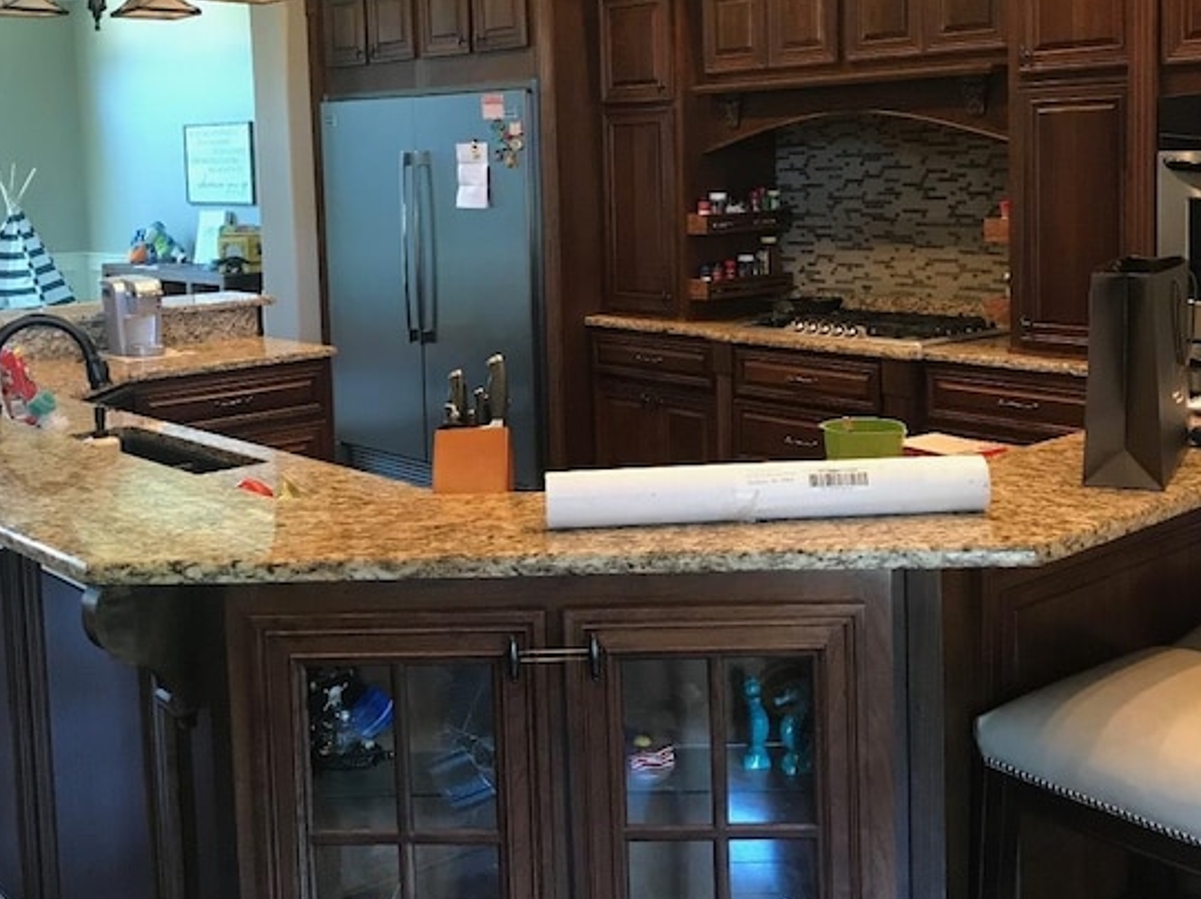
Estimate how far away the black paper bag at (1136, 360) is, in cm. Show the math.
Opposite edges: (1142, 258), (1133, 490)
Actual size ≈ 32.6 cm
Size in pixels = √((1142 − 1133)² + (490 − 258)²) = 232 px
Focal length ≈ 1500 px
Distance = focal length × actual size / size in pixels = 1500 × 32.6 / 232 = 210.8 cm
